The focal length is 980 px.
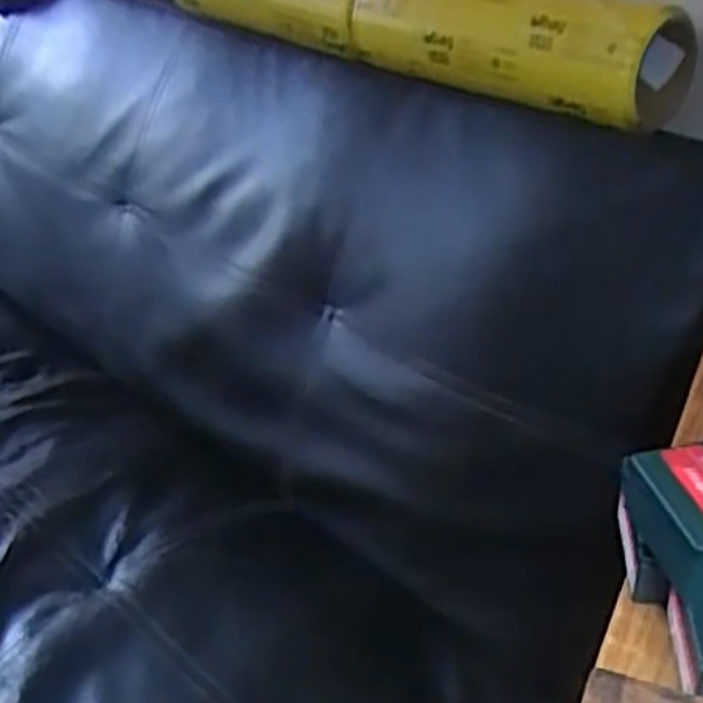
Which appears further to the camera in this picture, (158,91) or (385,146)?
(158,91)

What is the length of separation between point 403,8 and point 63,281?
0.673 meters

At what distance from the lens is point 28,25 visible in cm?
146.1

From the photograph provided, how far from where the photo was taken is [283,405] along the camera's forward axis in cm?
104.0

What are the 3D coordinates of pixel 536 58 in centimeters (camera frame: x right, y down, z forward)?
(15.5, -24.5, 81.8)

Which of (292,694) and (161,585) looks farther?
(161,585)

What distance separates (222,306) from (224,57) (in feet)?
0.943

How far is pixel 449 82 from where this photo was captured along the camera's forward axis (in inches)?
36.43

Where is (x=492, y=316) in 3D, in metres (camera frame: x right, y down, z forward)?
(0.125, -0.031, 0.856)

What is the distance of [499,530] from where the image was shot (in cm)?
84.7

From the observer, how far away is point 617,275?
75.4 centimetres

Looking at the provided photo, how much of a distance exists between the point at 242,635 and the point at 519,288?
1.276ft

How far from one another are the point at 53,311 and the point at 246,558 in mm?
607

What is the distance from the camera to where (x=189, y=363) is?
116.9cm

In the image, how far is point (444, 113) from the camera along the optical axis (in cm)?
93.8

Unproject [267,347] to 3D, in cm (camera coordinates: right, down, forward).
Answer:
(-9.0, -0.4, 106.4)

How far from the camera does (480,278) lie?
0.892 metres

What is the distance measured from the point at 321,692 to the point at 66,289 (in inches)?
30.16

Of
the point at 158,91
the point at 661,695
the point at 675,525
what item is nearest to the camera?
the point at 661,695

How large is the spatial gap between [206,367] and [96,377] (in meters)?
0.227

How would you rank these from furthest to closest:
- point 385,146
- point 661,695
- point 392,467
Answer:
1. point 385,146
2. point 392,467
3. point 661,695

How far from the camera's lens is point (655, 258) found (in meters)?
0.735

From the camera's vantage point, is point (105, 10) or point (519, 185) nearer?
point (519, 185)
